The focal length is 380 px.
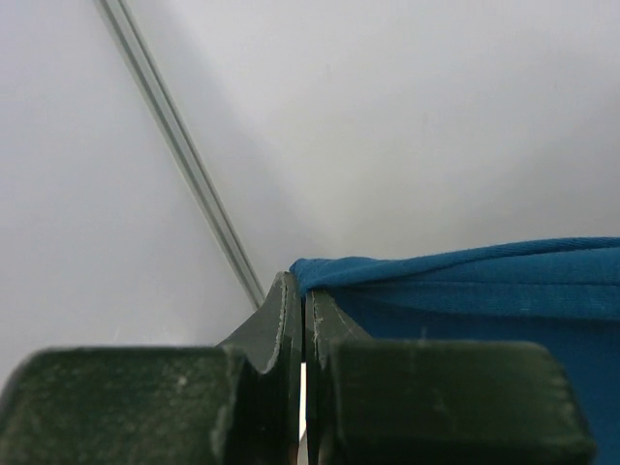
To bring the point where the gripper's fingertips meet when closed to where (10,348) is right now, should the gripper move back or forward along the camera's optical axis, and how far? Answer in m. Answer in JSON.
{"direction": "forward", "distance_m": 0.215}

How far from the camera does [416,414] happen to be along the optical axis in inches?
1.20

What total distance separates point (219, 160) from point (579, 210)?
60.2cm

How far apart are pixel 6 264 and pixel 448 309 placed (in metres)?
0.411

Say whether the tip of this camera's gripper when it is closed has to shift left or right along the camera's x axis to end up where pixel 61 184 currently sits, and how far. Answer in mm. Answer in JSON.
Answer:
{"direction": "left", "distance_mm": 281}

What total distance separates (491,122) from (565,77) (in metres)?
0.099

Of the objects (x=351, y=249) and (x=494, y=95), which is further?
(x=351, y=249)

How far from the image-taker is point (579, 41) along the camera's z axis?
0.458 m

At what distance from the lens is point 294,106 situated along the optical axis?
57.0 centimetres

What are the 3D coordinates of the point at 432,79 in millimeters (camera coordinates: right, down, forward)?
(166, -210, 514)

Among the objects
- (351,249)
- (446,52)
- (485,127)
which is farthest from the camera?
(351,249)

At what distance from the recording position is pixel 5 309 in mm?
363

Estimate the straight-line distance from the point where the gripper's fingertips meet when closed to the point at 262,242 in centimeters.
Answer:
63.2

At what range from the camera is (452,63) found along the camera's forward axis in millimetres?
497

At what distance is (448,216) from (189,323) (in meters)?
0.476

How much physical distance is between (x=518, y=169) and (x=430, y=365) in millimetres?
638

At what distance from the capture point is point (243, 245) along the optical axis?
786mm

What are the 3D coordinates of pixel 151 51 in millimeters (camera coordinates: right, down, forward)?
(-232, -266, 548)

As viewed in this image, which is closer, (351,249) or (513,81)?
(513,81)

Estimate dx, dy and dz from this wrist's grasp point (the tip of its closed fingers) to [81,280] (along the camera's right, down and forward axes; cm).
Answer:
(-26.8, 3.6, 29.7)

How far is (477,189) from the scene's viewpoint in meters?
0.614

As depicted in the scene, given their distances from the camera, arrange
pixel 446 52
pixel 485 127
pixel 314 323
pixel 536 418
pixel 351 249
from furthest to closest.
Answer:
pixel 351 249, pixel 485 127, pixel 446 52, pixel 314 323, pixel 536 418

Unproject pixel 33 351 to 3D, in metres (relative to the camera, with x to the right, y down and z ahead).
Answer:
(-0.284, 0.119, 0.385)

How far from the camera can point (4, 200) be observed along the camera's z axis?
1.213ft

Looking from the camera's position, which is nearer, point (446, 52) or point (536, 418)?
point (536, 418)

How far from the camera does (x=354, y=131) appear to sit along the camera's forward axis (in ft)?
1.907

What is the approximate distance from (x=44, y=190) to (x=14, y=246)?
0.226 feet
